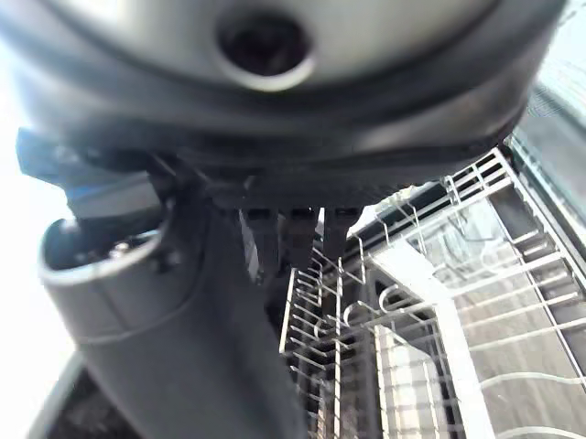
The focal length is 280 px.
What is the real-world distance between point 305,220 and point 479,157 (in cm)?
8.9

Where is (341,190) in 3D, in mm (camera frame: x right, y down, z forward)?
(13, -10, 74)

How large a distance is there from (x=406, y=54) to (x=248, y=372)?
72 mm

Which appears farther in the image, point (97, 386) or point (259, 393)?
point (97, 386)

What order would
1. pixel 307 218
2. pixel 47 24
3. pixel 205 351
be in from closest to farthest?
1. pixel 47 24
2. pixel 205 351
3. pixel 307 218

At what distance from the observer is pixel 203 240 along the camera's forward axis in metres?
0.057

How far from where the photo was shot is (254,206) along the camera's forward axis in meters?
0.077

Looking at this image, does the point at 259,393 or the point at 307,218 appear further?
the point at 307,218

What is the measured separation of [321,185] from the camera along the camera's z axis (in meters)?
0.070

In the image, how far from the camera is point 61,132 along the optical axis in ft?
0.155

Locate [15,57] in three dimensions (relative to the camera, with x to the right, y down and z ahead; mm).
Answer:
(-39, -24, 38)

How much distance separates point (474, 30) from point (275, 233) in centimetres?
11.1

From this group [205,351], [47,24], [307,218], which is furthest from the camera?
[307,218]

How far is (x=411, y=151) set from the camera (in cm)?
5.8

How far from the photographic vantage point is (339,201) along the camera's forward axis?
0.266 feet

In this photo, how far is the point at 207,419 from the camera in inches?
2.49

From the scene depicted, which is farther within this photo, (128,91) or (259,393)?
(259,393)

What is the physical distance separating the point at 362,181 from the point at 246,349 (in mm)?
50

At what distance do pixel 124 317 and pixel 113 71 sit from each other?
0.040 meters

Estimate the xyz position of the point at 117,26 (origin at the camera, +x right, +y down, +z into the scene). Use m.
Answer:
(-0.023, -0.027, 0.036)

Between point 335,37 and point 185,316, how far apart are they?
5.4cm

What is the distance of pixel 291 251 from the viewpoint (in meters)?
0.158

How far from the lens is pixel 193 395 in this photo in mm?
60
